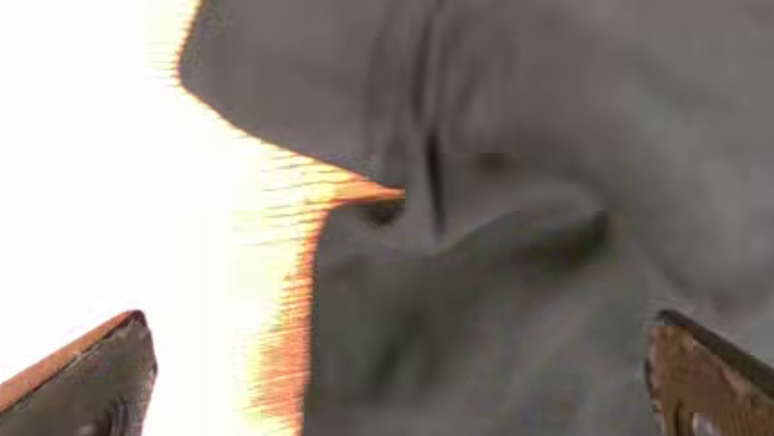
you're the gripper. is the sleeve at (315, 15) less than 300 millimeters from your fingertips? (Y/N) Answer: Y
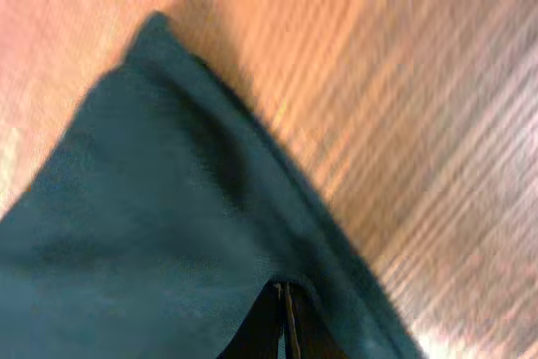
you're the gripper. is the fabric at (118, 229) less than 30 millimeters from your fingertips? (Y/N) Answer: N
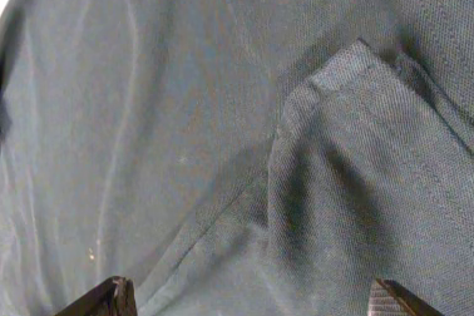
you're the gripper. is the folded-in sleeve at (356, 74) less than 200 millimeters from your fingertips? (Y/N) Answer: Y
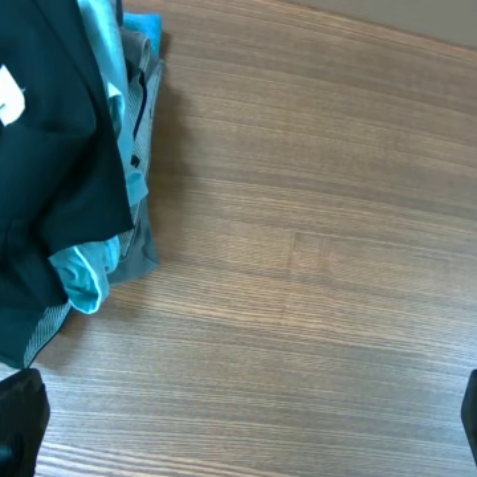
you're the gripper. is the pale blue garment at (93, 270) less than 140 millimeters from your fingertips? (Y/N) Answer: N
